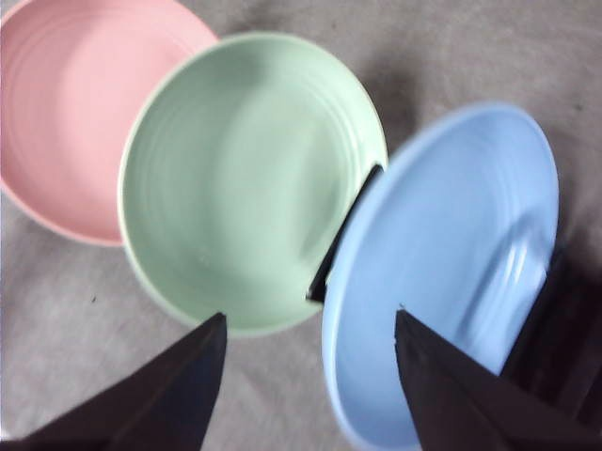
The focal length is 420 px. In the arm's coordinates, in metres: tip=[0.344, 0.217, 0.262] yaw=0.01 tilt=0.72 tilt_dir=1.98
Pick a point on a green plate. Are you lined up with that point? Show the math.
Green plate: at (254, 147)
Where the gripper would land, going straight down: (375, 337)
Error right in the picture ≈ -0.083 m
Error up in the picture ≈ 0.128 m
Picture right, in the arm's axes = (cos(yaw), sin(yaw)) = (cos(0.01), sin(0.01)) = (1.000, 0.010)
Picture up, in the arm's axes = (-sin(yaw), cos(yaw)) = (-0.010, 1.000)
Move = error right × picture right + error up × picture up = -0.083 × (1.000, 0.010) + 0.128 × (-0.010, 1.000) = (-0.084, 0.127) m
Target = tip + move = (0.344, 0.217) + (-0.084, 0.127) = (0.260, 0.344) m
Length of the move = √((-0.084)² + 0.127²) = 0.152 m
Lined up (within 0.02 m)? 0.152 ≥ 0.02, so no
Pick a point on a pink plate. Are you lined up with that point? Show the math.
Pink plate: at (85, 61)
Where the gripper would land, going straight down: (375, 337)
Error right in the picture ≈ -0.220 m
Error up in the picture ≈ 0.209 m
Picture right, in the arm's axes = (cos(yaw), sin(yaw)) = (cos(0.01), sin(0.01)) = (1.000, 0.010)
Picture up, in the arm's axes = (-sin(yaw), cos(yaw)) = (-0.010, 1.000)
Move = error right × picture right + error up × picture up = -0.220 × (1.000, 0.010) + 0.209 × (-0.010, 1.000) = (-0.222, 0.207) m
Target = tip + move = (0.344, 0.217) + (-0.222, 0.207) = (0.122, 0.424) m
Length of the move = √((-0.222)² + 0.207²) = 0.304 m
Lined up (within 0.02 m)? 0.304 ≥ 0.02, so no
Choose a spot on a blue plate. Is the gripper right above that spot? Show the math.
Blue plate: at (450, 234)
Where the gripper would land, going straight down: (375, 337)
Error right in the picture ≈ 0.042 m
Error up in the picture ≈ 0.061 m
Picture right, in the arm's axes = (cos(yaw), sin(yaw)) = (cos(0.01), sin(0.01)) = (1.000, 0.010)
Picture up, in the arm's axes = (-sin(yaw), cos(yaw)) = (-0.010, 1.000)
Move = error right × picture right + error up × picture up = 0.042 × (1.000, 0.010) + 0.061 × (-0.010, 1.000) = (0.041, 0.061) m
Target = tip + move = (0.344, 0.217) + (0.041, 0.061) = (0.385, 0.278) m
Length of the move = √(0.041² + 0.061²) = 0.073 m
Lined up (within 0.02 m)? 0.073 ≥ 0.02, so no
